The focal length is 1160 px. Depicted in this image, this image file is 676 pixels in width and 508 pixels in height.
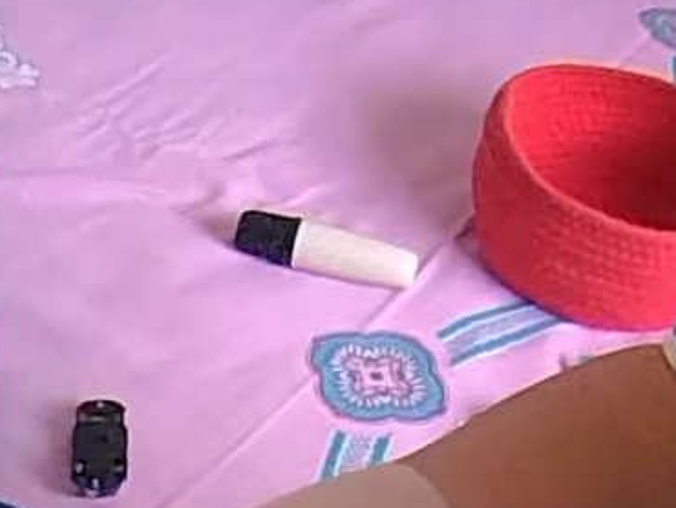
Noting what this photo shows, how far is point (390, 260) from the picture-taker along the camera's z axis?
854 millimetres

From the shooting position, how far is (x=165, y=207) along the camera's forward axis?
888 mm

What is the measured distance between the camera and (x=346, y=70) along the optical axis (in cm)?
105.0

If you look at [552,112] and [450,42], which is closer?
[552,112]

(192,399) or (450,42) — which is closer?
(192,399)

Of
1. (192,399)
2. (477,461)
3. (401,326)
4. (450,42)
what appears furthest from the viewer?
(450,42)

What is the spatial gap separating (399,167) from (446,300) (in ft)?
0.498

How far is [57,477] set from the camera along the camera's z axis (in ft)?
2.255

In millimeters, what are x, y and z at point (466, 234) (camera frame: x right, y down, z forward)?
(100, -15, 904)

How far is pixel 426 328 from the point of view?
2.692 ft

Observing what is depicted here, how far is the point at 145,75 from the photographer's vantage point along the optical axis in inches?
39.22

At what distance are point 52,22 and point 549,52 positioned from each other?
1.560 ft

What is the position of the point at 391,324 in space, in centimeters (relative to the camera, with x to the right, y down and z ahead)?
(3.8, 4.9, 81.8)

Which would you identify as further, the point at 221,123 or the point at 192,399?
the point at 221,123

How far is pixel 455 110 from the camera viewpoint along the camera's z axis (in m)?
1.019

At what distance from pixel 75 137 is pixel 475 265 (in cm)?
34.1

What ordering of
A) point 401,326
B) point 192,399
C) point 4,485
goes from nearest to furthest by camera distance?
point 4,485 → point 192,399 → point 401,326

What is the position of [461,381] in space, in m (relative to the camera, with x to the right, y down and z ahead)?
(0.083, 0.085, 0.791)

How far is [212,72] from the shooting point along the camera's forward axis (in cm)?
101.6

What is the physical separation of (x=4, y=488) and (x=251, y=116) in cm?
42.2

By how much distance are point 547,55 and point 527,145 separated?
28.2cm

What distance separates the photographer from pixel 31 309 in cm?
76.9

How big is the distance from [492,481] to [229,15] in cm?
81.0
